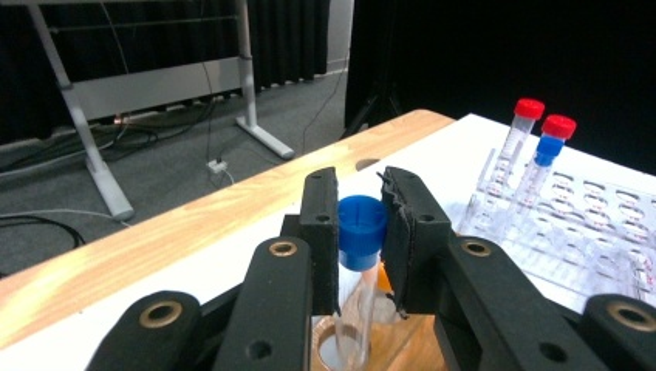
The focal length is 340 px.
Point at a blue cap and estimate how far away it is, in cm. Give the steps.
Position in the image: (361, 209)
Edge pixels: (362, 195), (362, 269)
Apparent size = 269 - 195 = 74 px
True size ≈ 2.1 cm
Distance from the camera = focal length * true size / apparent size = 340 * 2.1 / 74 = 9.6 cm
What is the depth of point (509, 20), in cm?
97.5
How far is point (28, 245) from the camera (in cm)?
112.1
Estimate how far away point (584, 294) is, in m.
0.274
